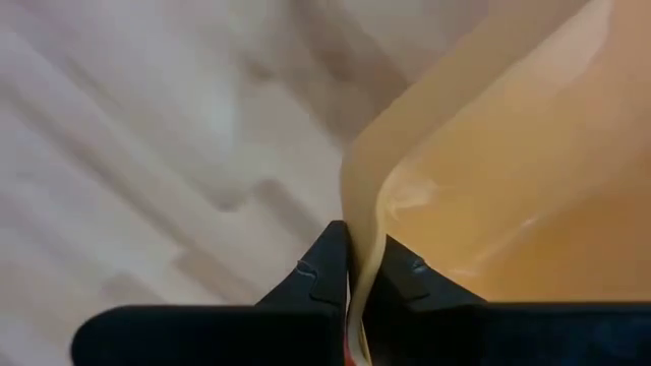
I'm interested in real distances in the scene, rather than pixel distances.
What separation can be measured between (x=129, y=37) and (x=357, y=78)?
13.3 cm

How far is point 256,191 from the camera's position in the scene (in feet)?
0.738

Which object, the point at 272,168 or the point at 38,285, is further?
the point at 38,285

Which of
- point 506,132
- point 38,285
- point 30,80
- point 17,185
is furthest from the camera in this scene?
point 38,285

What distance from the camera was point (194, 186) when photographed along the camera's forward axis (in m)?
0.221

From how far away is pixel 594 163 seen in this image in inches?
7.88

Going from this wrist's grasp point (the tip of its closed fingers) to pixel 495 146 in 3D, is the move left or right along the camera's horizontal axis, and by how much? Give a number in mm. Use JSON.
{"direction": "right", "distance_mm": 79}

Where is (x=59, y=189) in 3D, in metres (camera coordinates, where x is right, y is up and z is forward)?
(-0.176, -0.004, 0.217)

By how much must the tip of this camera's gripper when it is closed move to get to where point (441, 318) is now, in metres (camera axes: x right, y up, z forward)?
(0.005, 0.000, -0.065)

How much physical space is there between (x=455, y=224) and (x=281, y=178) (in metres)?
0.112

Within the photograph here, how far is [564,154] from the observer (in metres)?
0.193

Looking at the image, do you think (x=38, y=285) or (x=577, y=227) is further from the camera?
(x=38, y=285)

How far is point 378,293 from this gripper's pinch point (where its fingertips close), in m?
0.037

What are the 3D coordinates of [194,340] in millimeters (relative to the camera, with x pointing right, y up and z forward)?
(-14, -17, 36)

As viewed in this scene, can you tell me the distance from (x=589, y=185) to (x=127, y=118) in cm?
28.9

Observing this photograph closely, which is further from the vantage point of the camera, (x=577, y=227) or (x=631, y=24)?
(x=577, y=227)

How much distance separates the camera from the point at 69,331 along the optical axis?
0.857 ft

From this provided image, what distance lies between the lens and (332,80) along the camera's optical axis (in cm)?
20.1

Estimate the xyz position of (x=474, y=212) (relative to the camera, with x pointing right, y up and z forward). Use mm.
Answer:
(85, -17, 187)

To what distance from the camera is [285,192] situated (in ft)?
0.742

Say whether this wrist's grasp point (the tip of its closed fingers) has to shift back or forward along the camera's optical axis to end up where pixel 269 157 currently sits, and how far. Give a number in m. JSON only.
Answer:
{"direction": "forward", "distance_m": 0.107}

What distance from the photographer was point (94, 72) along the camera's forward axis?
0.631 ft

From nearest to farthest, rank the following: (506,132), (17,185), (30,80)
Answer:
(506,132) < (30,80) < (17,185)

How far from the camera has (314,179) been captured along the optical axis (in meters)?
0.224

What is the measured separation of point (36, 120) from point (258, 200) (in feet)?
0.471

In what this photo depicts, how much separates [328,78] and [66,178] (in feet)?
0.597

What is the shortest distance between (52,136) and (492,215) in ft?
0.896
